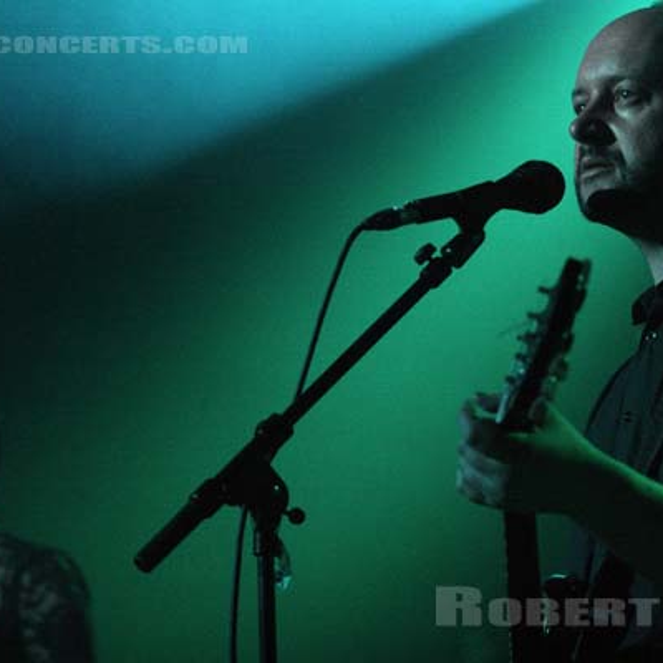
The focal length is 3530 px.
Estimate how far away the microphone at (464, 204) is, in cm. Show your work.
Edges: (363, 230), (555, 166)
True size across the line of sight ≈ 19.5 cm
Apparent size = √((555 - 363)² + (230 - 166)²) = 202 px
Distance = focal length × true size / apparent size = 3530 × 19.5 / 202 = 340.8 cm
